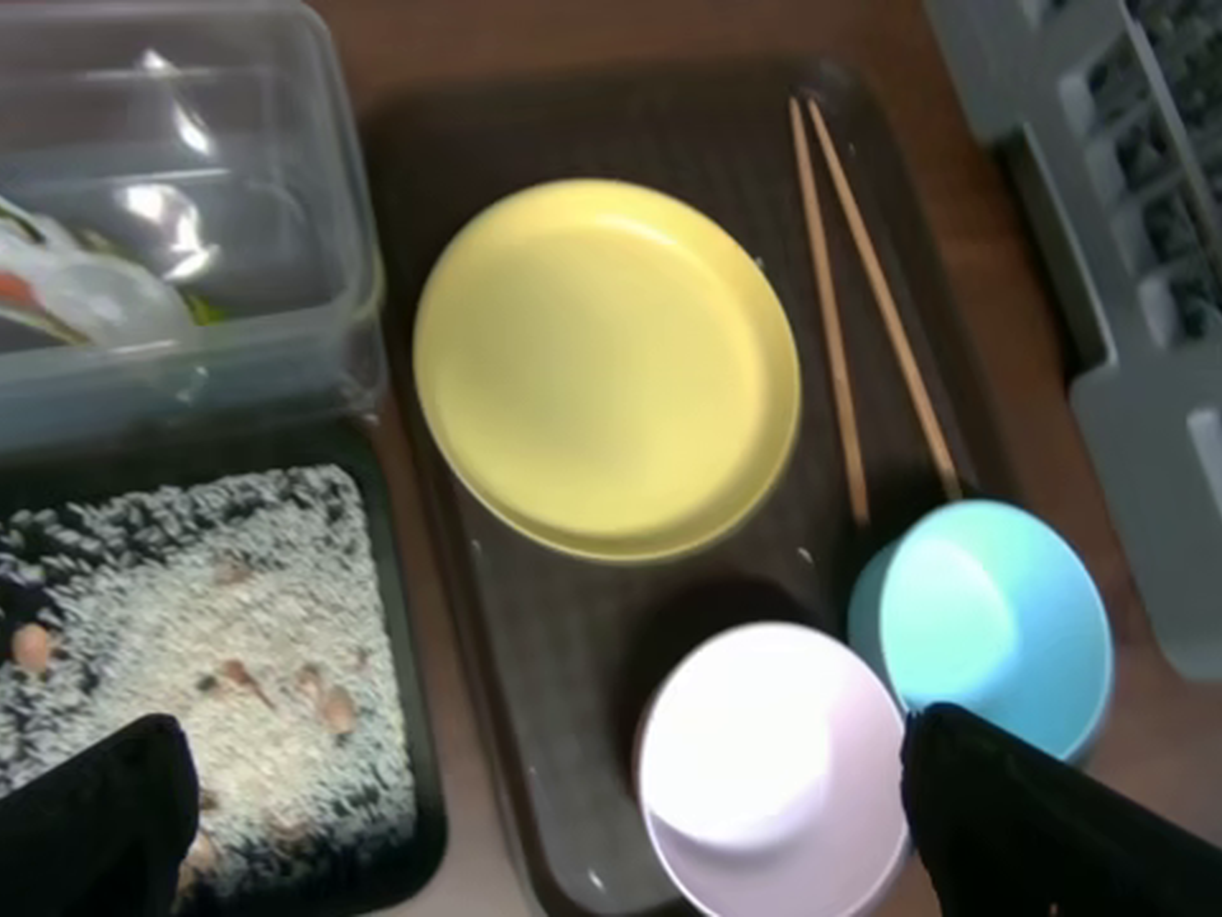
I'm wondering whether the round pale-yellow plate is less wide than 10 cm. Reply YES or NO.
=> NO
